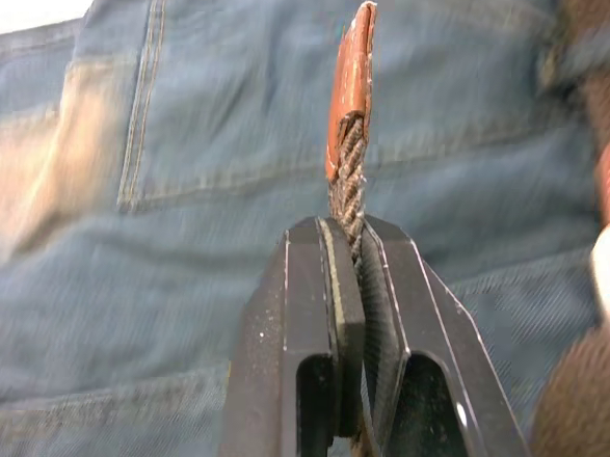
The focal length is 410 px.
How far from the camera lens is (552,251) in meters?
0.126

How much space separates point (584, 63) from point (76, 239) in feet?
0.719

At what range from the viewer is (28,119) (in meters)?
0.260

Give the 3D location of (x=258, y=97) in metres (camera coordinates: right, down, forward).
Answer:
(-0.023, -0.065, 0.202)

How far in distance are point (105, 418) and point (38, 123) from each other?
7.61 inches

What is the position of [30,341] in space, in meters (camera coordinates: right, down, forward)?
(-0.115, 0.047, 0.171)

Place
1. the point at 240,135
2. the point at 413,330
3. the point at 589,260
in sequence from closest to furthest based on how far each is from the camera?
the point at 413,330 → the point at 589,260 → the point at 240,135

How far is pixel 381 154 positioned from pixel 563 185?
0.065 metres

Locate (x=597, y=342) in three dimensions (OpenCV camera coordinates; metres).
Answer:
(0.075, 0.029, 0.103)

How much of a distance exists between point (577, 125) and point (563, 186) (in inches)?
0.86

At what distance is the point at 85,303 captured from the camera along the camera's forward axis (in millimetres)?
176

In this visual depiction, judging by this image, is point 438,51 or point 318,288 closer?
point 318,288

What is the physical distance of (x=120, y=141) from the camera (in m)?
0.213

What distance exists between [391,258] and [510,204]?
0.086 meters

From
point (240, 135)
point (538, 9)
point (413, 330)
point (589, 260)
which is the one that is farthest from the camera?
point (240, 135)

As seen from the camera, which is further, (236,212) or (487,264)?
(236,212)

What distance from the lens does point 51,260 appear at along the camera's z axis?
18.8cm

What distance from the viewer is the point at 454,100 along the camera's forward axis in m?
0.165

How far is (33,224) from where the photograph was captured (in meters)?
0.201

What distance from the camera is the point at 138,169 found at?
0.667 feet

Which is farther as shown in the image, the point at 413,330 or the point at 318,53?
the point at 318,53

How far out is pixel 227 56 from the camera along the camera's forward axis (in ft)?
0.715

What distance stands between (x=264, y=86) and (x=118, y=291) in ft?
0.387
